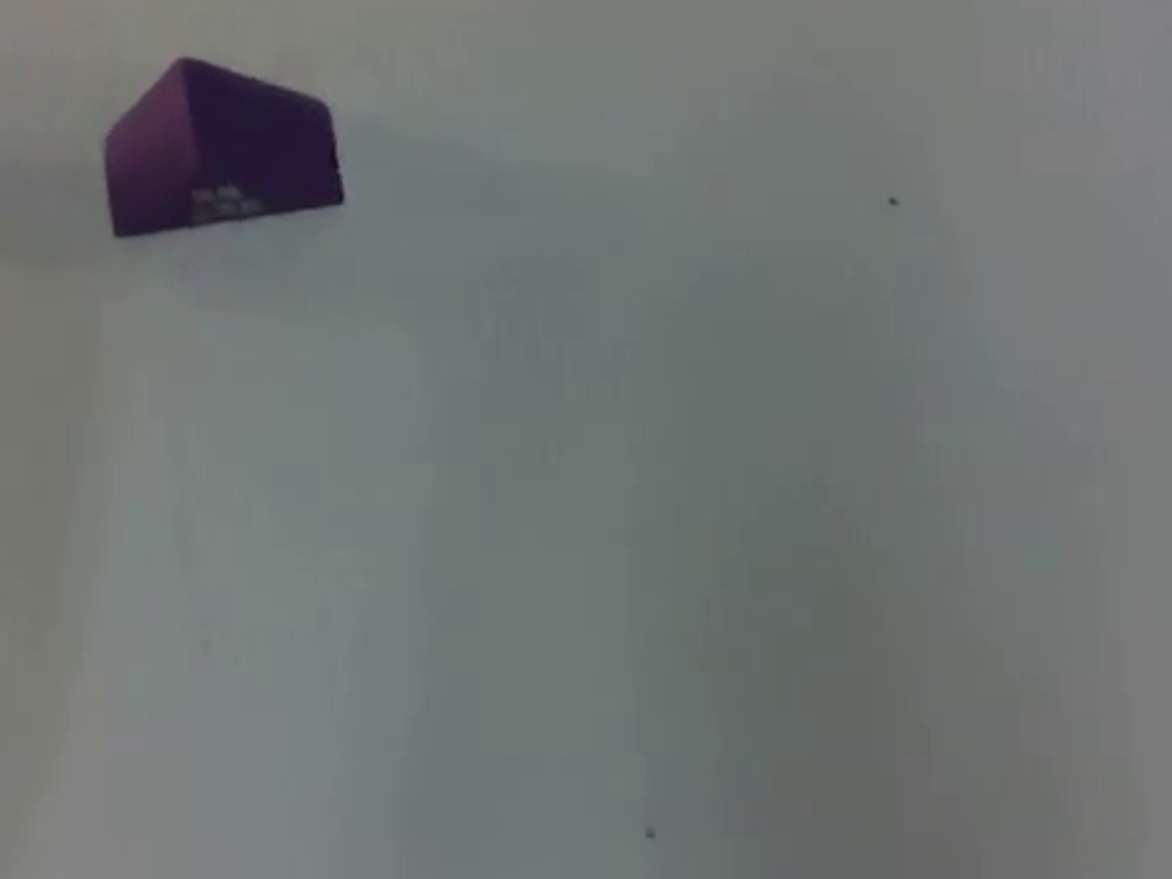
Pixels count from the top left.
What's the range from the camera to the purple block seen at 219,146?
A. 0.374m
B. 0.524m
A.

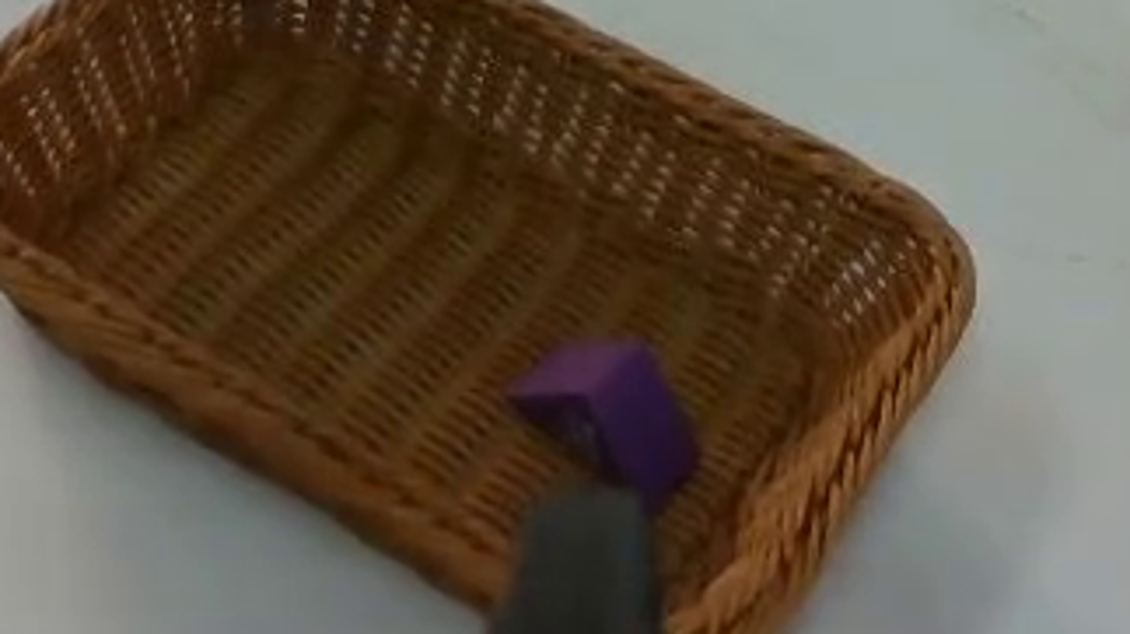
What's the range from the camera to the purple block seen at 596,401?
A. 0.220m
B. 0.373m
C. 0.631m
C.

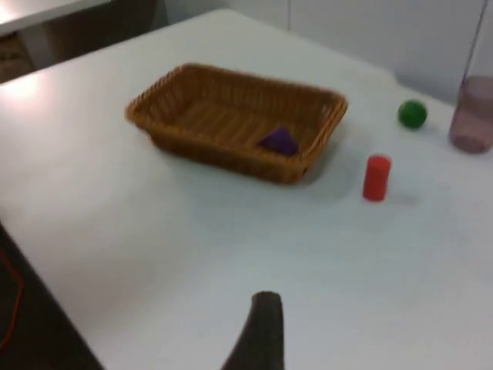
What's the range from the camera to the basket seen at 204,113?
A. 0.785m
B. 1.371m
A.

